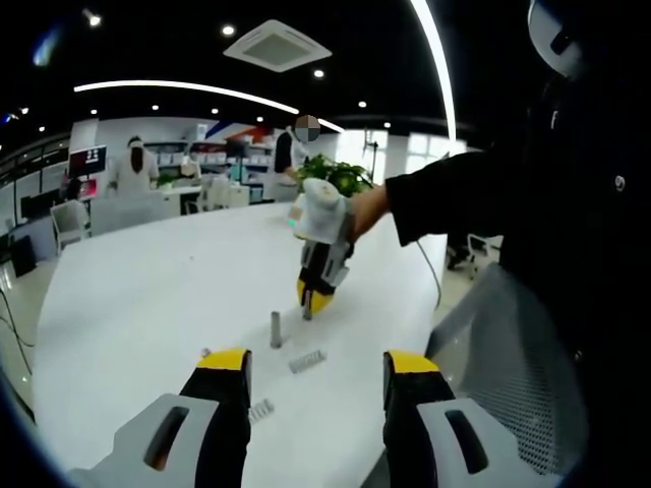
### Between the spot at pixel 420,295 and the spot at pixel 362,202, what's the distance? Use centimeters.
29

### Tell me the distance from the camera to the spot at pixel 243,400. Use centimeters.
7

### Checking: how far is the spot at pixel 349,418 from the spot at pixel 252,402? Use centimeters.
11

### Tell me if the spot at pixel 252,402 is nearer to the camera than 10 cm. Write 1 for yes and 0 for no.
0

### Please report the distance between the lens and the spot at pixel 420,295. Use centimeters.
46

